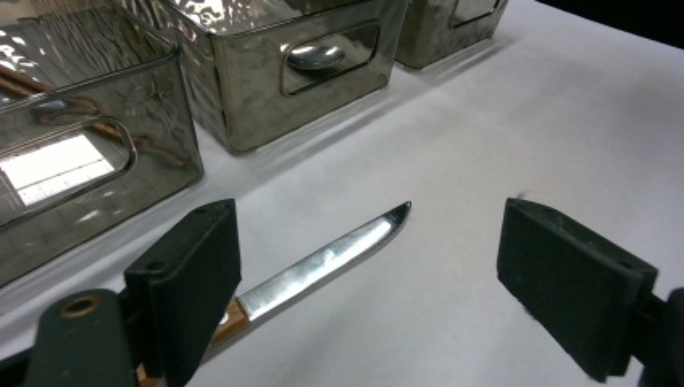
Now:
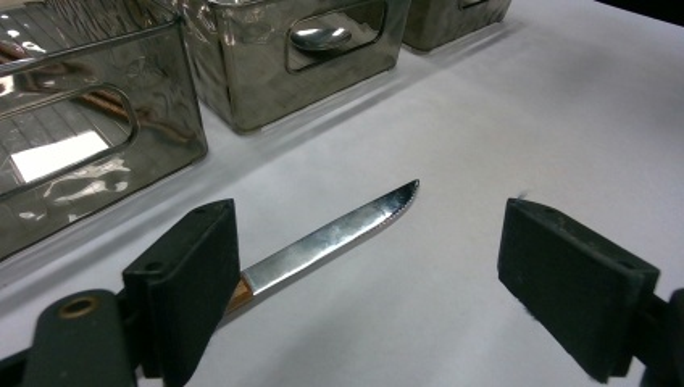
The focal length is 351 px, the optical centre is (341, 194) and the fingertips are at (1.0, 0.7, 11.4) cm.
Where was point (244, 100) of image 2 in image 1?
[239, 122]
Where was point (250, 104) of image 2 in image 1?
[246, 125]
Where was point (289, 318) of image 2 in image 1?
[285, 344]
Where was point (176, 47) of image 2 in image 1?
[174, 77]
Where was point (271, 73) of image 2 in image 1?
[266, 96]
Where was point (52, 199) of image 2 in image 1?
[50, 226]
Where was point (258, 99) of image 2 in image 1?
[254, 120]
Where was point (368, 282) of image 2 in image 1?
[362, 306]
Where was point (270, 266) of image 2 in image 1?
[265, 292]
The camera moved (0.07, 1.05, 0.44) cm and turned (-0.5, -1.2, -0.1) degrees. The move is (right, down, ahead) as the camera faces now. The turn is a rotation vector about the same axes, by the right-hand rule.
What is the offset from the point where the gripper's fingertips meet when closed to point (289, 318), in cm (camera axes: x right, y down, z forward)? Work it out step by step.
In image 1: (285, 344)
Lens distortion: small
Corrected for the turn = (285, 344) rotated by (0.5, 1.2, 0.1) degrees = (292, 340)
Shift in y = 340 - 318 = 22 px
Pixels from centre = 340 - 194 = 146 px
Depth = (focal length * move down - pixels from centre * move ahead) / shift = (351 * 1.05 - 146 * 0.44) / 22 = (368.55 - 64.24) / 22 = 304.31 / 22 = 13.8 cm
Right of the camera = (x - centre x) * depth / focal length = (289 - 341) * 13.8 / 351 = -2.0 cm
Down from the camera = (y - centre y) * depth / focal length = (318 - 194) * 13.8 / 351 = 4.9 cm
Offset = (right, down, depth) - fingertips = (-2.0, 4.9, 13.8) - (1.0, 0.7, 11.4) = (-3.0, 4.2, 2.4) cm
Would closing now pinch that exact spot? no
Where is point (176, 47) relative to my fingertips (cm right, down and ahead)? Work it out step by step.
In image 1: (174, 77)
Lens distortion: small
Corrected for the turn = (174, 77) rotated by (0.5, 1.2, 0.1) degrees = (183, 74)
Shift in y = 74 - 47 = 27 px
Pixels from centre = 74 - 194 = -120 px
Depth = (focal length * move down - pixels from centre * move ahead) / shift = (351 * 1.05 - (-120) * 0.44) / 27 = (368.55 - (-52.8)) / 27 = 421.35 / 27 = 15.6 cm
Right of the camera = (x - centre x) * depth / focal length = (176 - 341) * 15.6 / 351 = -7.3 cm
Down from the camera = (y - centre y) * depth / focal length = (47 - 194) * 15.6 / 351 = -6.5 cm
Offset = (right, down, depth) - fingertips = (-7.3, -6.5, 15.6) - (1.0, 0.7, 11.4) = (-8.3, -7.2, 4.2) cm
Would closing now pinch that exact spot? no
